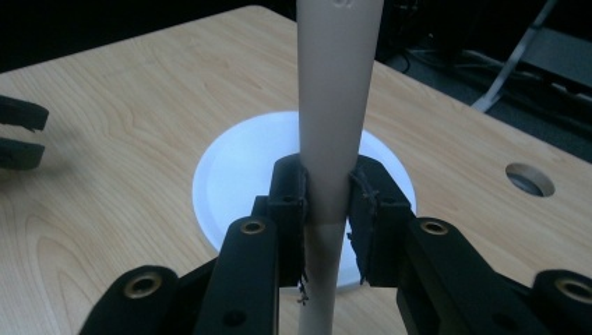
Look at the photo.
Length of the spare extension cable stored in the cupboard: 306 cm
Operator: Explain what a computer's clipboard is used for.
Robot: It temporarily holds copied or cut data so that it can be pasted elsewhere.
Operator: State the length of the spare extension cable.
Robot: 306 cm
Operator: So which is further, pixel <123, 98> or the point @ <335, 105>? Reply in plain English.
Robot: Pixel <123, 98> is the more distant one.
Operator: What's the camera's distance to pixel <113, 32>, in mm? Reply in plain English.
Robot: I'd estimate 1206 mm.
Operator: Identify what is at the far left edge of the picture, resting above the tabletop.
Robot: It is a pair of dark jaws that look like part of another gripper.
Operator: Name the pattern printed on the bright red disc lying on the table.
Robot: The disc is white, not red.
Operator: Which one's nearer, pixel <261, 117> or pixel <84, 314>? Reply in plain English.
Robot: Going with pixel <84, 314>.
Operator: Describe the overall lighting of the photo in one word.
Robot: Dim
